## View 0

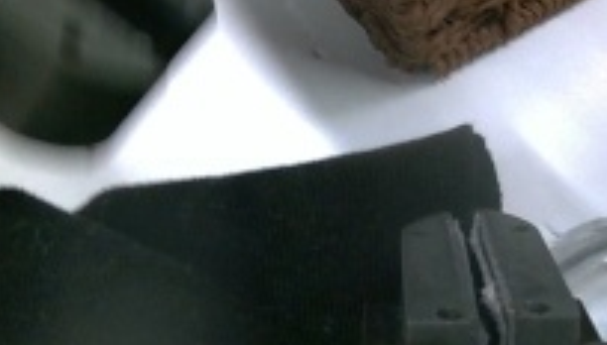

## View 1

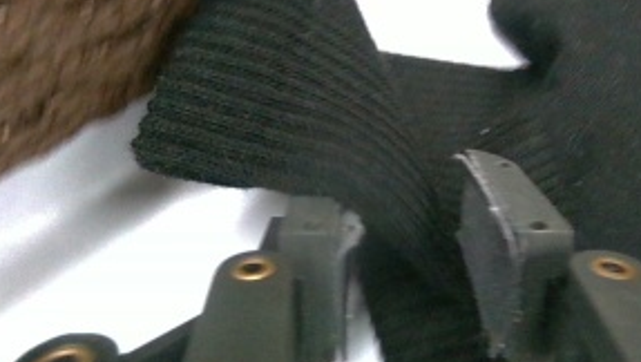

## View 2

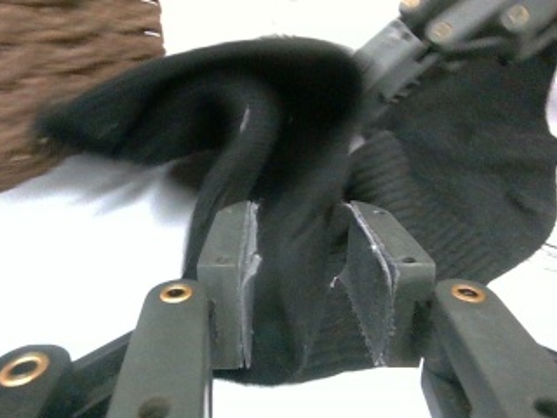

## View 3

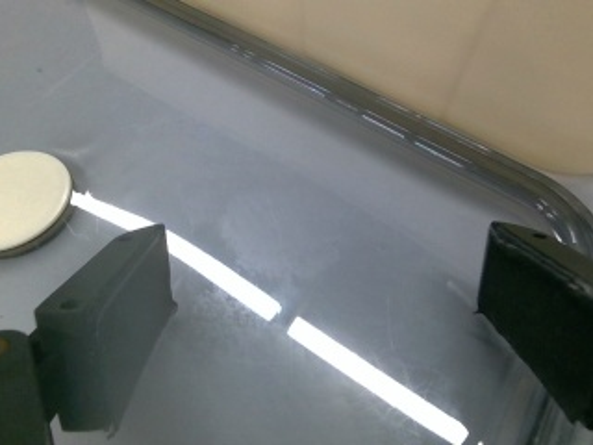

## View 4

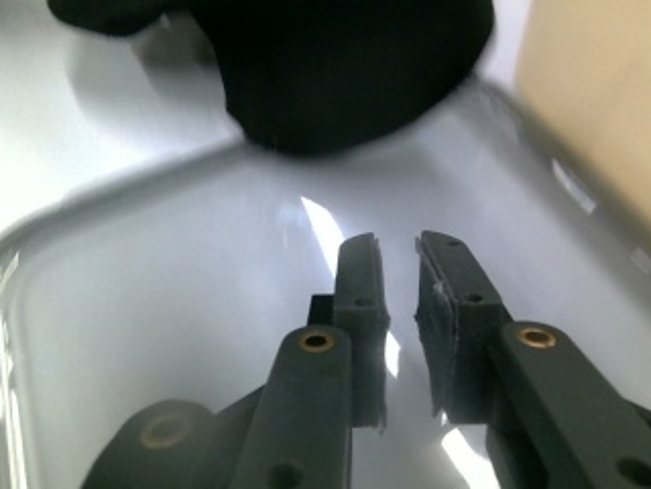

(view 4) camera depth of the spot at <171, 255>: 0.15 metres
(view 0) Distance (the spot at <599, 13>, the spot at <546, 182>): 0.06 metres
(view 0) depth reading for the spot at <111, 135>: 0.09 metres
